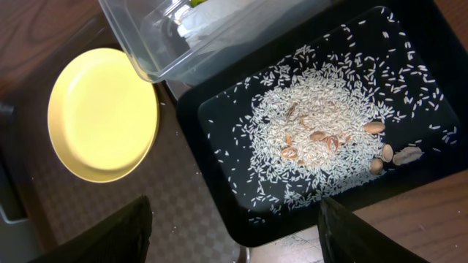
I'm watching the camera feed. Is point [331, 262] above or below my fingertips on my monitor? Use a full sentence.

Point [331, 262] appears below the fingertips in the image.

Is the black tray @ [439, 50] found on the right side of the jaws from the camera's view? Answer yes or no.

Yes.

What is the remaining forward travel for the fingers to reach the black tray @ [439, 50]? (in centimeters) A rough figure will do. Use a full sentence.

For the fingertips to be even with the black tray @ [439, 50], the arm must advance 17 centimeters.

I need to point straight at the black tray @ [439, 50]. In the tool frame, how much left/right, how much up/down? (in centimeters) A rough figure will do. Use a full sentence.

The in-plane displacement from the gripper axis to the black tray @ [439, 50] amounts to 20 centimeters right and 5 centimeters up.

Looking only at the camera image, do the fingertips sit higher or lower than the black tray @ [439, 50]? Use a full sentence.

The fingertips are lower in the camera image.

